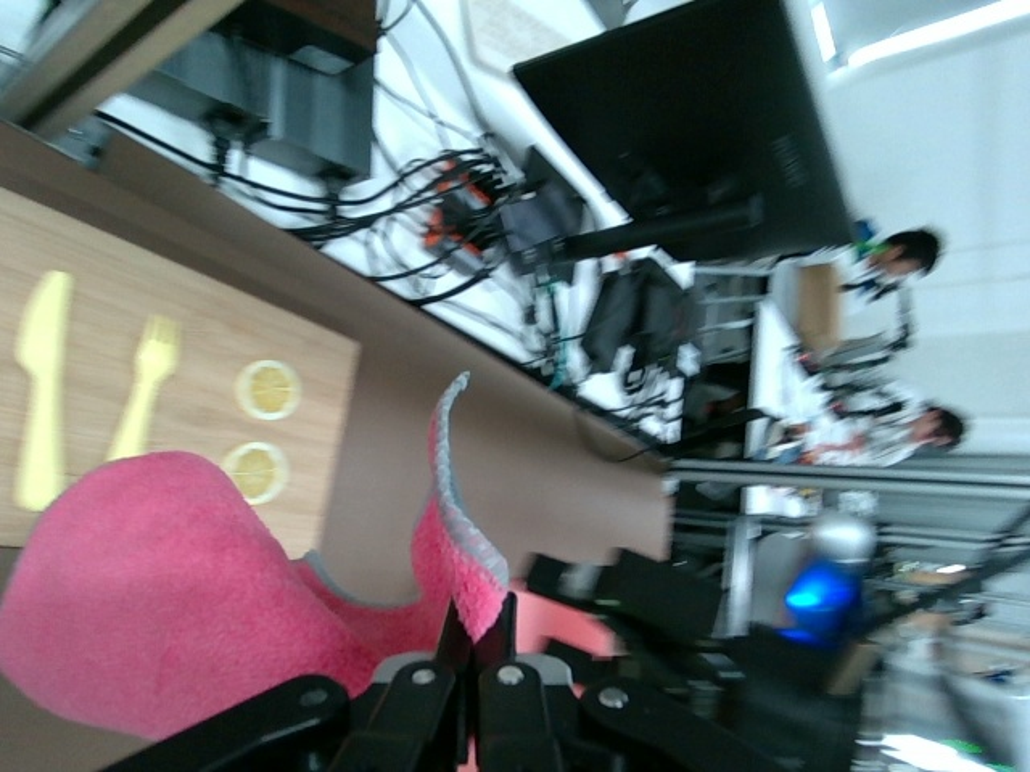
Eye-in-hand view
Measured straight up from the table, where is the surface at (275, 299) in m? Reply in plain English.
Its height is 0.000 m.
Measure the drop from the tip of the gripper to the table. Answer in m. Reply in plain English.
The tips are 0.462 m up.
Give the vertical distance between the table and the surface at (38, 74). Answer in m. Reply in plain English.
Its height is 0.088 m.
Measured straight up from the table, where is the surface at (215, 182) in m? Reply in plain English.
Its height is 0.000 m.
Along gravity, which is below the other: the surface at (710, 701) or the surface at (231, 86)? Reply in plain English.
The surface at (231, 86) is lower.
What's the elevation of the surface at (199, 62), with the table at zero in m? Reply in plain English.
It's 0.046 m up.
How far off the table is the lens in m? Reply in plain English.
It's 0.568 m up.
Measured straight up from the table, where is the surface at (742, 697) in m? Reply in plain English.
It's 0.492 m up.
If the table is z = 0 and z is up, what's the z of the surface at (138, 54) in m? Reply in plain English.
Its height is 0.185 m.
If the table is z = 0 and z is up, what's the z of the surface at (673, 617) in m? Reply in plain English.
Its height is 0.457 m.
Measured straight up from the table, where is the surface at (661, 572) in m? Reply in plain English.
It's 0.445 m up.
